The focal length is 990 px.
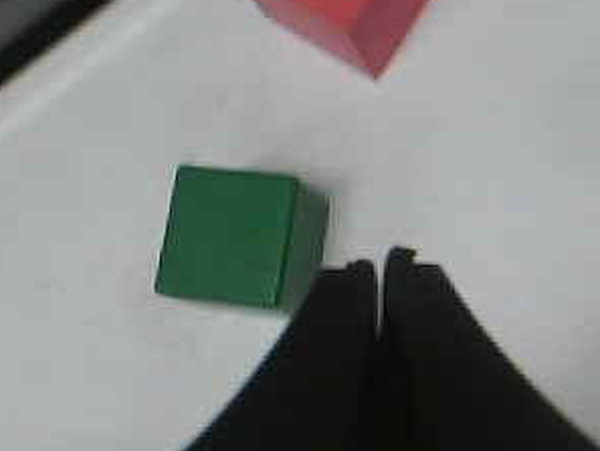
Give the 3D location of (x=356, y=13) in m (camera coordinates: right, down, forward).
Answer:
(0.021, -0.079, 0.361)

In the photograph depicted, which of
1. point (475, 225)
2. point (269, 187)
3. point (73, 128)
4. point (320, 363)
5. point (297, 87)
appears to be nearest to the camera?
point (320, 363)

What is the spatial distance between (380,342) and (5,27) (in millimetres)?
367

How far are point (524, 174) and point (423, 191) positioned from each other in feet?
0.14

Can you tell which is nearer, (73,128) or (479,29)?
(479,29)

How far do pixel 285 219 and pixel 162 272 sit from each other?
50mm

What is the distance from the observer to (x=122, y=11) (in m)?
0.46

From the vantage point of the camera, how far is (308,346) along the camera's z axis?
10.1cm

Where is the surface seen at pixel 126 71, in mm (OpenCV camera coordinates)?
(-79, -70, 452)

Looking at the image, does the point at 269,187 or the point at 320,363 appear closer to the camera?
the point at 320,363

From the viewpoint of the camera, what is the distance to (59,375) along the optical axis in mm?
436

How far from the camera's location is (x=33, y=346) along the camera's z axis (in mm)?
442

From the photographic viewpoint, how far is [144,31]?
45.3 cm

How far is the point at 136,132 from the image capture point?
44.6 centimetres

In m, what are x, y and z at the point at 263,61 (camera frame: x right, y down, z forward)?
(-0.016, -0.072, 0.434)

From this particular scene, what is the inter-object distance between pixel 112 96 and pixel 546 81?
0.635ft

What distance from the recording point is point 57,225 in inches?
17.68

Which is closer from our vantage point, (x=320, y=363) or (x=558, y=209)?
(x=320, y=363)

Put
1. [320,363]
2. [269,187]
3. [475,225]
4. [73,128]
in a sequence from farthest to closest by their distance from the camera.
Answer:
[73,128], [475,225], [269,187], [320,363]

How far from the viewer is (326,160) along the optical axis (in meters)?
0.42

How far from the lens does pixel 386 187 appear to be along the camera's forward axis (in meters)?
0.41

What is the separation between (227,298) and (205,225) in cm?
2.9

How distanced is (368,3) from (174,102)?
11.7 cm
